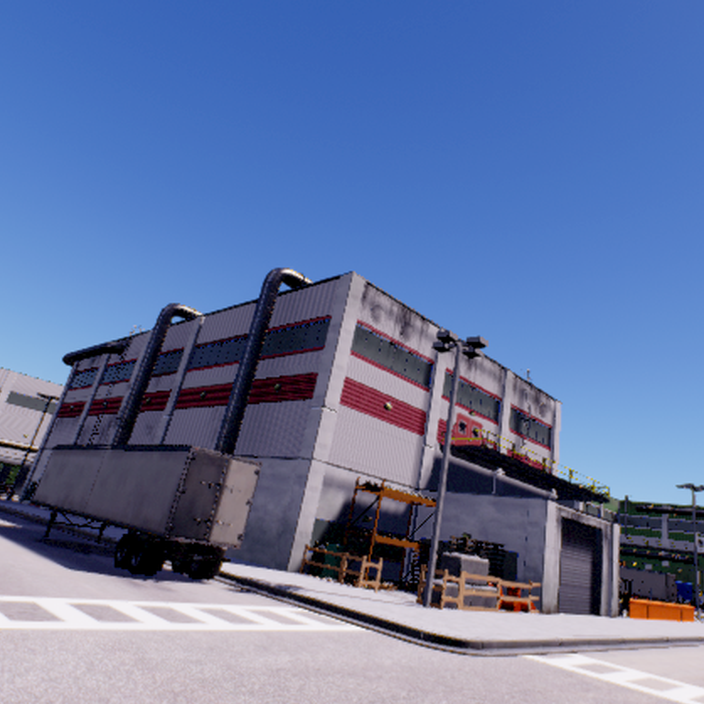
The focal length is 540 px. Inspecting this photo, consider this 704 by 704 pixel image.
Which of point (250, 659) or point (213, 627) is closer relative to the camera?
point (250, 659)

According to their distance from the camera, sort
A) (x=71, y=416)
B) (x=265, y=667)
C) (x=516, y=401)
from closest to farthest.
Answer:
(x=265, y=667) < (x=516, y=401) < (x=71, y=416)

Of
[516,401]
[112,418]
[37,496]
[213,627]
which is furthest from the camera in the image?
[112,418]

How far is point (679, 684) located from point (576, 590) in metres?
15.0

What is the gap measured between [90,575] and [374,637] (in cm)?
844

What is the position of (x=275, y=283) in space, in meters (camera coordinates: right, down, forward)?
(-4.30, -3.98, 32.16)

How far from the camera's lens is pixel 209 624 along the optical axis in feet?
39.3

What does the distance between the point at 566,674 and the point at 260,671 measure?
7.58 meters

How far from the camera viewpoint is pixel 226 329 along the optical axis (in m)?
37.8

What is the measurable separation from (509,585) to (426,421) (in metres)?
11.6

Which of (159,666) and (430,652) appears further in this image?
(430,652)

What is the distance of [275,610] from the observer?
15.1 m

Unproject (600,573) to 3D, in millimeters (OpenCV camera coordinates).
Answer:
(13653, 12114, 28696)

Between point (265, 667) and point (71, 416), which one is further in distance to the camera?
point (71, 416)

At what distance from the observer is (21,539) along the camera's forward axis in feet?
76.1

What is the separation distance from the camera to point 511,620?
19.1 metres

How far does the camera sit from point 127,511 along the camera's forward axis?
66.0 feet

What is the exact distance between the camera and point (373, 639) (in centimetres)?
1305

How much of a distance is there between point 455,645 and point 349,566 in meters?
14.7

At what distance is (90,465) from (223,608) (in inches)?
520

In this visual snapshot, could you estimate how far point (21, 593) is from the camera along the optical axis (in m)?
12.2

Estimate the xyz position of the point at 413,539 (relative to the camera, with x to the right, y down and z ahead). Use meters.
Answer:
(3.59, 10.41, 30.23)

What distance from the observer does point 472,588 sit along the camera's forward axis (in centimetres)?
2096
